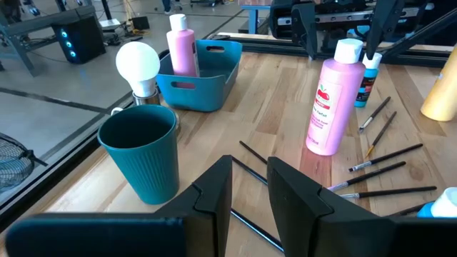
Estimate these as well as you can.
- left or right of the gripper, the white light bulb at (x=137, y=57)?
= left
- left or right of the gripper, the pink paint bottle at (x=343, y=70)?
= right
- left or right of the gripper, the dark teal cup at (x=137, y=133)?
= left
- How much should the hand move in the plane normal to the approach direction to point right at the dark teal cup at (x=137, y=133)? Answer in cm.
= left: 12.6, down: 4.6
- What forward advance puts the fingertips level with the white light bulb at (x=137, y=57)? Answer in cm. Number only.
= 22.6
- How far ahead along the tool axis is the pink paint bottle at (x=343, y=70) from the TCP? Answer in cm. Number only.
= 17.9
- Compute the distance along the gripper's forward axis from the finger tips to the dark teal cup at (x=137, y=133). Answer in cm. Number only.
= 17.2
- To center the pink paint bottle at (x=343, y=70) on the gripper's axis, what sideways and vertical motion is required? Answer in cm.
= right: 12.2, up: 3.0
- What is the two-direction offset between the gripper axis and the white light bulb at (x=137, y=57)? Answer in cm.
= left: 13.5, up: 4.2
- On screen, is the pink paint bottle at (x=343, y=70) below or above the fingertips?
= above
